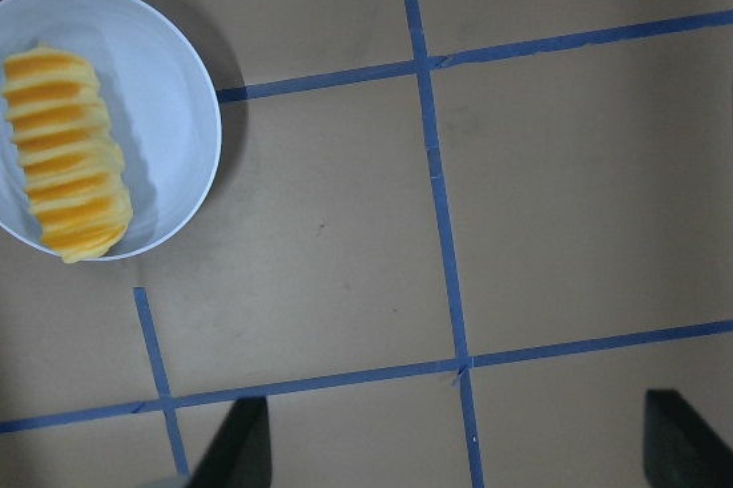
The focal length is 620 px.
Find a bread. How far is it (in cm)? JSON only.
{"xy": [72, 161], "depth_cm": 42.8}
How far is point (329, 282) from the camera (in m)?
0.49
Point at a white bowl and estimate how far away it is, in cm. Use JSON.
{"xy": [157, 92], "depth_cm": 46.3}
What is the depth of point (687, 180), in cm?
47.4
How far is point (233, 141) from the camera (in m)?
0.47
